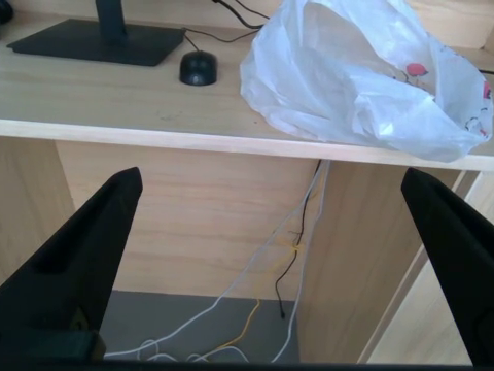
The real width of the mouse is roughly 5 cm.
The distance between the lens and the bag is 26 cm.
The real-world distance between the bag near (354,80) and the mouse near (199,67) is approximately 25 cm.
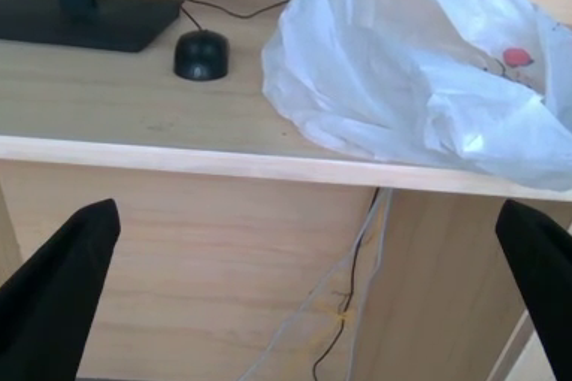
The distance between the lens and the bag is 26 cm.
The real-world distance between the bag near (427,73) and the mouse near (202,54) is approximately 25 cm.
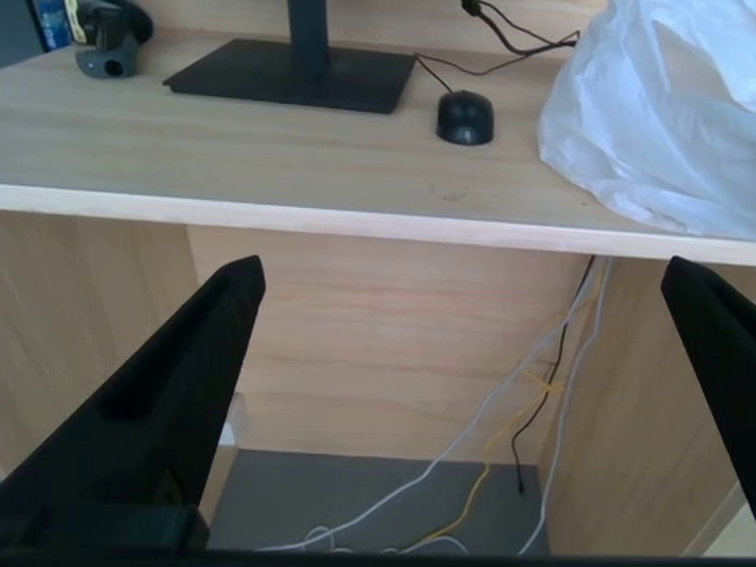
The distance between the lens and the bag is 31 cm.
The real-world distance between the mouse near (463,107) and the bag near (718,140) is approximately 21 cm.
